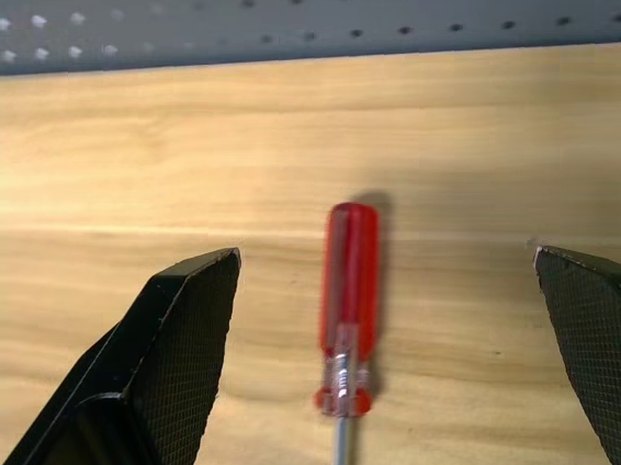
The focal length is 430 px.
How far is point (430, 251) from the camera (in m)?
0.197
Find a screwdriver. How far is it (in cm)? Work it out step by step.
Pixel: (350, 291)
Edges: (320, 342), (374, 346)
Span in pixels = sqrt((374 - 320)^2 + (346 - 342)^2) = 54 px
Actual span ≈ 2.2 cm
Distance = focal length * actual span / span in pixels = 430 * 2.2 / 54 = 17.5 cm
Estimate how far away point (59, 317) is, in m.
0.230
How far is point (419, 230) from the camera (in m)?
0.201
